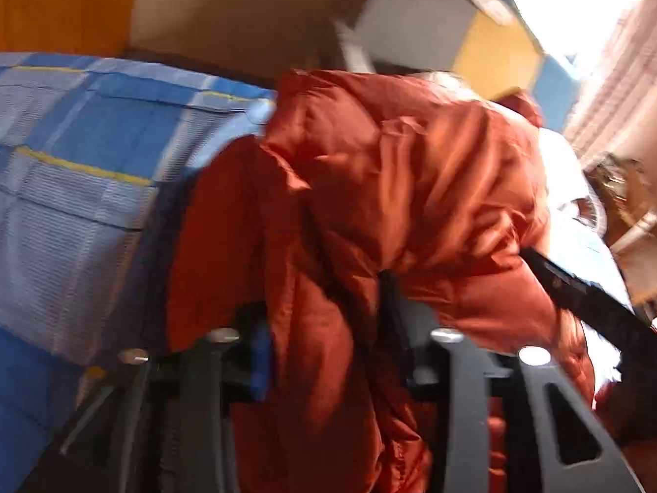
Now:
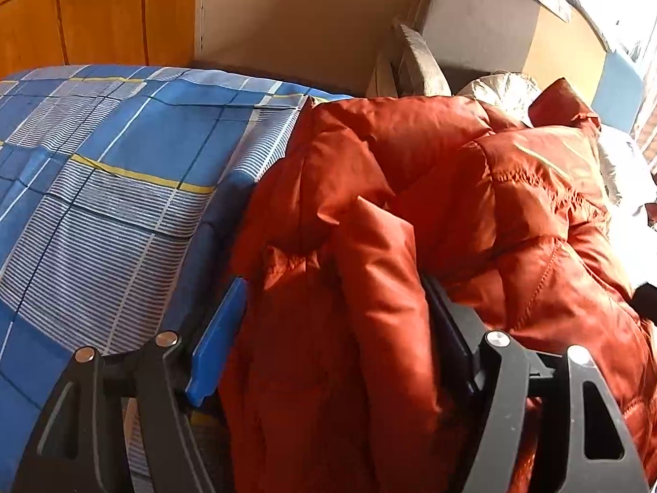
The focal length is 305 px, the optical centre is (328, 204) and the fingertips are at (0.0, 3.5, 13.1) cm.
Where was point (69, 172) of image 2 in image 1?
[13, 164]
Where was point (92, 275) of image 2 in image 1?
[41, 265]
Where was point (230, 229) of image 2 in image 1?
[165, 217]
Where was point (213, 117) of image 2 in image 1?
[147, 111]
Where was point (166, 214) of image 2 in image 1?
[106, 205]
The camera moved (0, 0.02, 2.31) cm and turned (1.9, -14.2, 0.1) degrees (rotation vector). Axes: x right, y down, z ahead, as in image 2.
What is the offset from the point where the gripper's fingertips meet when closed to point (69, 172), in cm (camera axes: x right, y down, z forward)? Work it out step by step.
Match in image 1: (13, 164)
Lens distortion: too large to triangulate
Depth ~ 20.2 cm
Right of the camera ~ -23.9 cm
Down from the camera ~ -3.0 cm
Offset = (right, down, depth) - fingertips = (-23.9, -3.0, 20.2) - (0.0, 3.5, 13.1) = (-23.9, -6.5, 7.1) cm
Would closing now pinch that exact spot? no
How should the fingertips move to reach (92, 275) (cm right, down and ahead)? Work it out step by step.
Match in image 1: (41, 265)
Lens distortion: too large to triangulate
Depth ~ 15.8 cm
Right of the camera ~ -16.3 cm
Down from the camera ~ 4.9 cm
Offset = (right, down, depth) - fingertips = (-16.3, 4.9, 15.8) - (0.0, 3.5, 13.1) = (-16.3, 1.4, 2.7) cm
Would closing now pinch that exact spot? no
